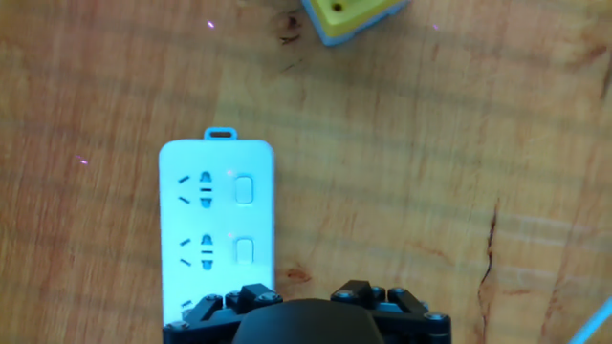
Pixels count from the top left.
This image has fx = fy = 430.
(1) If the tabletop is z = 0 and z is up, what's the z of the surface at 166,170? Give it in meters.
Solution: Its height is 0.030 m.
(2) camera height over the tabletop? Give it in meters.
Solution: It's 0.314 m up.
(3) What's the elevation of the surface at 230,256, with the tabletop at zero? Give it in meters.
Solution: Its height is 0.028 m.
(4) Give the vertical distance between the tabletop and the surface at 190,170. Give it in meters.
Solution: Its height is 0.029 m.
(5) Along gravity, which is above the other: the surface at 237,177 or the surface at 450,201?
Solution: The surface at 237,177 is higher.
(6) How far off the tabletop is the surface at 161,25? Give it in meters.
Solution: It's 0.000 m up.
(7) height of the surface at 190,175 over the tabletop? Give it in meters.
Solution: It's 0.029 m up.
